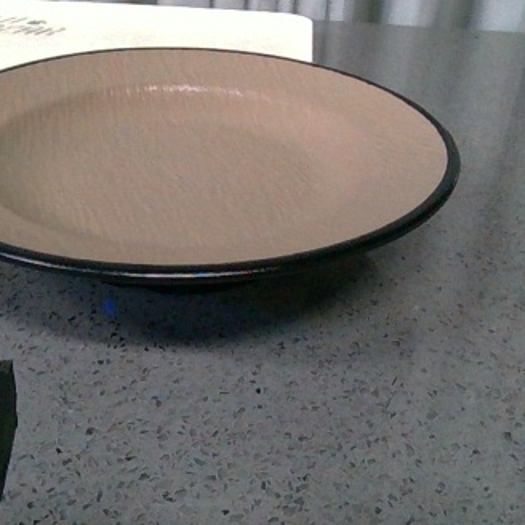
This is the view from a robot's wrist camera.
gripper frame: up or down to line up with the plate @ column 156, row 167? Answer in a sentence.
In the gripper's own frame, the vertical direction toward the plate @ column 156, row 167 is down.
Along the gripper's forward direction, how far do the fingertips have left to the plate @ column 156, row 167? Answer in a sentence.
The approach-axis offset between the TCP and the plate @ column 156, row 167 is 20 cm.
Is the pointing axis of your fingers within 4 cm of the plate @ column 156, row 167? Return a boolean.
false
